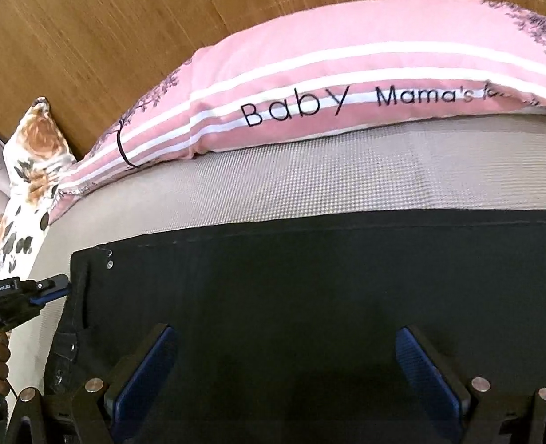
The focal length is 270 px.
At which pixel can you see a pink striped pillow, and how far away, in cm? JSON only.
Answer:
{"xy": [377, 81], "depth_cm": 17.7}

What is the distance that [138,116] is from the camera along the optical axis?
29.1cm

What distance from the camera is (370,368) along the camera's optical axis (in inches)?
4.86

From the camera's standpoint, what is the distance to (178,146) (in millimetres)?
287

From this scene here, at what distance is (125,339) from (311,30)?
0.998 feet

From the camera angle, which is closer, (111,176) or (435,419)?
(435,419)

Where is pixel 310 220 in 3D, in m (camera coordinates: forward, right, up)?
(0.190, 0.026, 0.001)

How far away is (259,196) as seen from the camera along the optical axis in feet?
0.753

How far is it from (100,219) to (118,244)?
11.9 centimetres

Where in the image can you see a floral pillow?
(30, 161)

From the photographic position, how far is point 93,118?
0.510 metres

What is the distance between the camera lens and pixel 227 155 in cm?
28.4

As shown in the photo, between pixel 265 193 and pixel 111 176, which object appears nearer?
pixel 265 193

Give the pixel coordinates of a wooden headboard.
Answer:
[110, 14]

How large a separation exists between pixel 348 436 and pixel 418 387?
0.059 metres

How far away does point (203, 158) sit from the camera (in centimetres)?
30.3

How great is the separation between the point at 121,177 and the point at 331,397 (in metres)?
0.399

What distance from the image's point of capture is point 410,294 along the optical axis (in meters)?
0.135

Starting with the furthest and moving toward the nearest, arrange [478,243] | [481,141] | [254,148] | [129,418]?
[254,148] > [481,141] > [478,243] > [129,418]

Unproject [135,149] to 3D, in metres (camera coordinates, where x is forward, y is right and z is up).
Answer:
(0.306, -0.172, 0.094)
